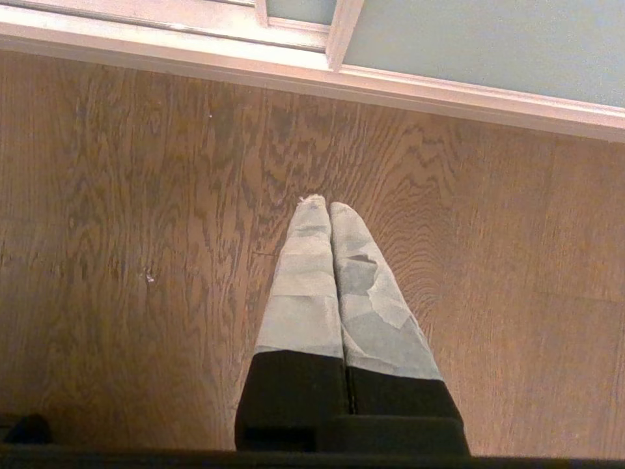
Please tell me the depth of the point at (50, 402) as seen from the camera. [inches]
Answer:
21.5 in
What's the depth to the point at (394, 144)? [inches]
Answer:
22.4 in
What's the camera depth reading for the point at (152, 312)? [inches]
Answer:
21.8 in
